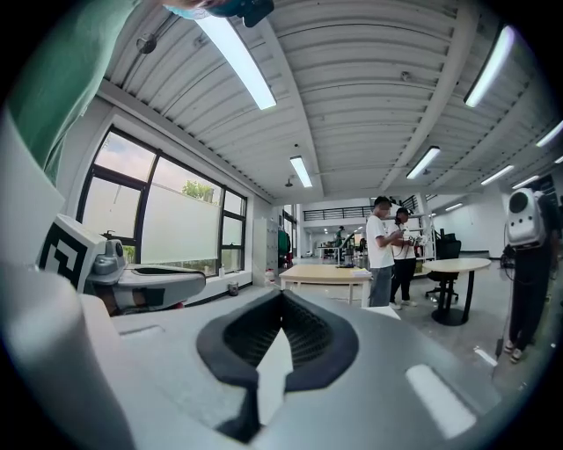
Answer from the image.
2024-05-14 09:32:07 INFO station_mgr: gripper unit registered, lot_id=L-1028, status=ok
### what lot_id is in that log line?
L-1028

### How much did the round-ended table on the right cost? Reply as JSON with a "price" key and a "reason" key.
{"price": null, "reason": "can't tell the price from a photo"}

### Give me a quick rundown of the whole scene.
It's a fisheye view of a bright indoor workspace with a ribbed white ceiling, strip lights and big windows on the left. Two people stand by light-topped tables in the middle, and a grey gripper body with black-lined jaws fills the foreground. More equipment shows at the left and right edges.

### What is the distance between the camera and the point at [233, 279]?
291 cm

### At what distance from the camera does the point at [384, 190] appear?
343 cm

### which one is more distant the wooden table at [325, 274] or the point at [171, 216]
the point at [171, 216]

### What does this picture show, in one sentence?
A wide fisheye shot from a gripper camera looking across a large room with tables, windows and a couple of people standing.

